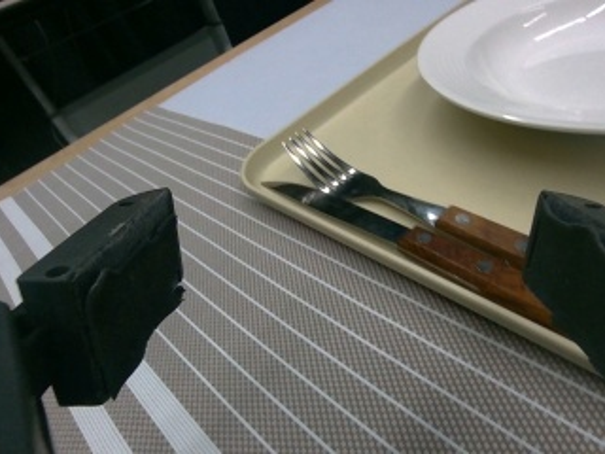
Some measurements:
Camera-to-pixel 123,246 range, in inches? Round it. 3 inches
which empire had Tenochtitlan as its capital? Tenochtitlan was the capital of the Aztec Empire.
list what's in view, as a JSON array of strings ["tray", "plate", "fork", "knife", "striped mat", "table", "gripper fingers"]
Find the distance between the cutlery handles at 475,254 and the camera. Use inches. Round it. 6 inches
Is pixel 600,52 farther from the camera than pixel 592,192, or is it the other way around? pixel 600,52
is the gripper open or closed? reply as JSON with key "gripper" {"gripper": "open"}
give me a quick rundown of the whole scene A beige tray sits on a table with a grey-brown, white-striped mat, holding a white plate plus a fork and a knife with wooden handles. Two dark gripper fingers show at the left and right edges of the view. The background at the top left is dark.
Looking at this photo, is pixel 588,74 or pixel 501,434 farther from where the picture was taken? pixel 588,74
